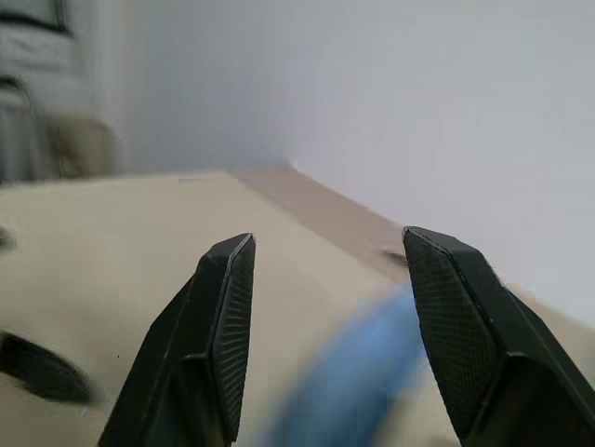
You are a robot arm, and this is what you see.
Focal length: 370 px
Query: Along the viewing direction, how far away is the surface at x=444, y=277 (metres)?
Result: 0.073
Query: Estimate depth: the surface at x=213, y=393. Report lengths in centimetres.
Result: 6.1
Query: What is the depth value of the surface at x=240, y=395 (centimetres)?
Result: 7.5
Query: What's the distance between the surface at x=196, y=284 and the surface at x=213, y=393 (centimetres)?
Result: 2.0
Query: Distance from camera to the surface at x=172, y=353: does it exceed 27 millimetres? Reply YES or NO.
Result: YES
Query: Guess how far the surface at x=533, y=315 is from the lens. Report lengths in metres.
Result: 0.063
